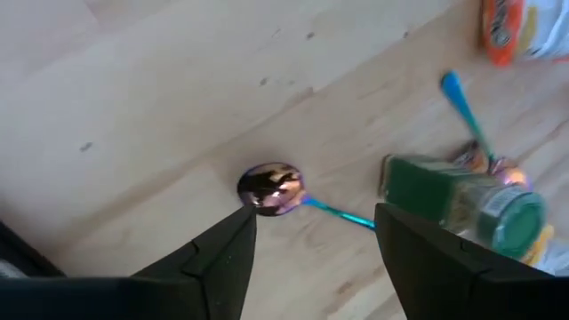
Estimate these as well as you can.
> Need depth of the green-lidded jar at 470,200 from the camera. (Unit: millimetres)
179 mm.
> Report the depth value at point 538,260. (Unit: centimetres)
33.4 cm.
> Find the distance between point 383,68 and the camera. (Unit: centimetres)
22.6 cm.
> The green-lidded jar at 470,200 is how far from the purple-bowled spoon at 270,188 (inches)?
5.0 in.
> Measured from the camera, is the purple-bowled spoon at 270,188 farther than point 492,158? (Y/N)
N.
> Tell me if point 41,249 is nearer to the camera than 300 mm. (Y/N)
Y.
